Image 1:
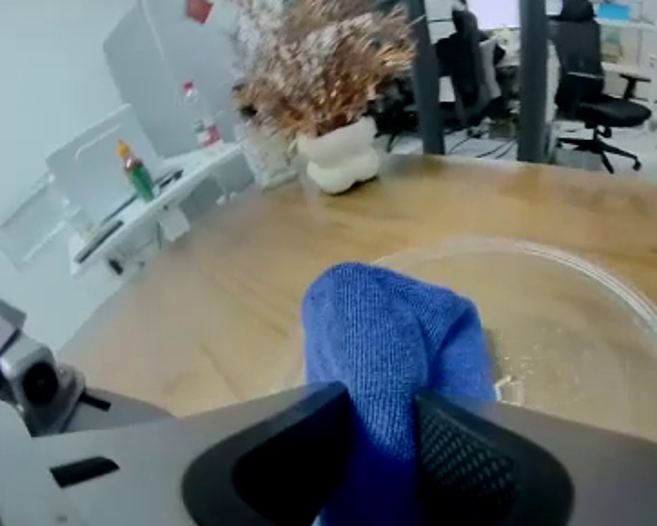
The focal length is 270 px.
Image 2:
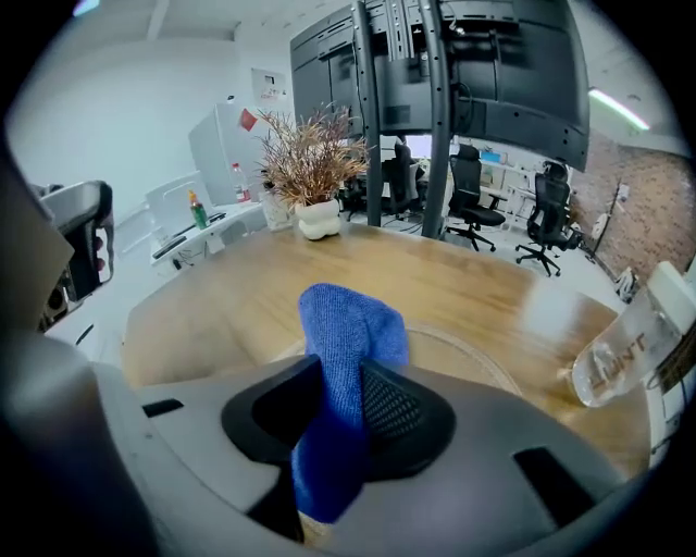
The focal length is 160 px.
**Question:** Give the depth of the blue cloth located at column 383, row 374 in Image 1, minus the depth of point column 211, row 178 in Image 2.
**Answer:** -93.6 centimeters.

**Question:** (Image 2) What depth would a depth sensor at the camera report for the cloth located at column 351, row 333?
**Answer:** 10.8 centimeters.

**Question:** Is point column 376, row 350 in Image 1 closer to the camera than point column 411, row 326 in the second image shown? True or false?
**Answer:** True.

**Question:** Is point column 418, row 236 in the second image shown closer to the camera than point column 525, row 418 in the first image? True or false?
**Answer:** False.

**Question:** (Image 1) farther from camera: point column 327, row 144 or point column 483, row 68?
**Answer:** Point column 483, row 68.

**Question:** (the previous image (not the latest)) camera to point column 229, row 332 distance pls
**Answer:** 24.9 centimeters.

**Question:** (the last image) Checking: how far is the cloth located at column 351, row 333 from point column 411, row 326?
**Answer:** 9.7 centimeters.

